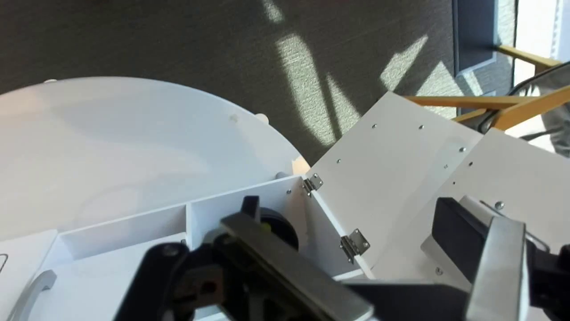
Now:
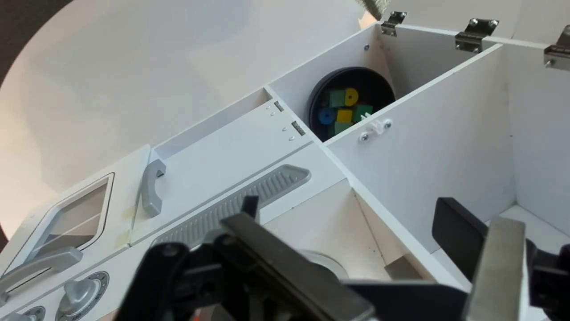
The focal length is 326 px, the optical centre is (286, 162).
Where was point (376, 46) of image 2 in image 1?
[298, 192]
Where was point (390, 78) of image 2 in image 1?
[303, 220]
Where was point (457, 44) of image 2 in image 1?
[341, 245]
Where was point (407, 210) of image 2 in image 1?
out of view
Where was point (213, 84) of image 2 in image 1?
[141, 186]
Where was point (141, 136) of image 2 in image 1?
[53, 215]
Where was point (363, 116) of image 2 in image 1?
hidden
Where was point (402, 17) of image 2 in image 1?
[319, 184]
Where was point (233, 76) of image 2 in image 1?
[162, 183]
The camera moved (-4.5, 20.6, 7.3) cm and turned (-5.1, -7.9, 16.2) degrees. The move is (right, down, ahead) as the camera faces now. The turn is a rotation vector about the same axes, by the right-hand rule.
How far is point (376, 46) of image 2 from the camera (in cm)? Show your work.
Match in image 1: (298, 192)
Lens distortion: small
Corrected for the turn = (298, 192) rotated by (5.1, 7.9, -16.2) degrees = (347, 153)
Disparity in y = 153 − 46 = 107 px
Pixels from centre = 153 − 162 = -9 px
Depth = (focal length × move down − pixels from centre × move ahead) ÷ disparity = (326 × 20.6 − (-9) × 7.3) ÷ 107 = (6715.6 − (-65.7)) ÷ 107 = 6781.3 ÷ 107 = 63.4 cm
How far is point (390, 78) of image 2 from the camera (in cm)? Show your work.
Match in image 1: (303, 220)
Lens distortion: small
Corrected for the turn = (303, 220) rotated by (5.1, 7.9, -16.2) degrees = (359, 178)
Disparity in y = 178 − 78 = 100 px
Pixels from centre = 178 − 162 = 16 px
Depth = (focal length × move down − pixels from centre × move ahead) ÷ disparity = (326 × 20.6 − 16 × 7.3) ÷ 100 = (6715.6 − 116.8) ÷ 100 = 6598.8 ÷ 100 = 66.0 cm
